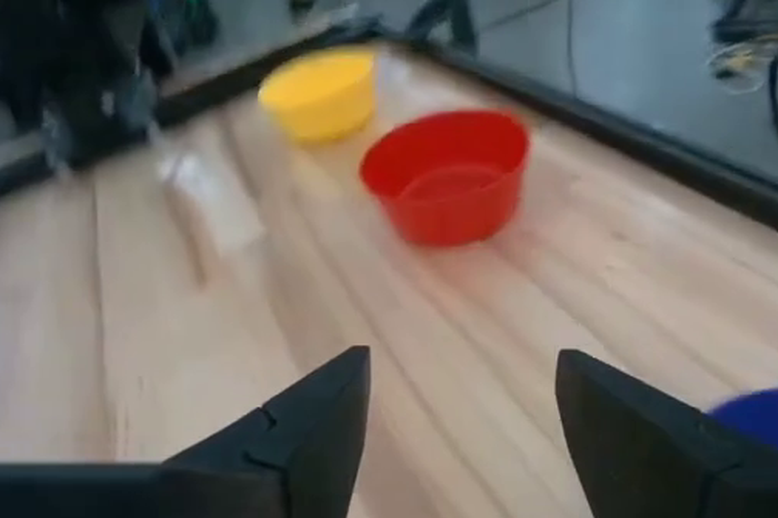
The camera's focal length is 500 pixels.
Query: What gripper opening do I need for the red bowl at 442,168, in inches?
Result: Roughly 4.4 in
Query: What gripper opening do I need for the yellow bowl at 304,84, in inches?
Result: Roughly 4.5 in
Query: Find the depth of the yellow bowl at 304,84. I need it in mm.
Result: Roughly 525 mm
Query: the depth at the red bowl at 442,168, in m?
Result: Roughly 0.392 m
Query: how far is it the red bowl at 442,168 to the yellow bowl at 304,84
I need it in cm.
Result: Roughly 22.7 cm
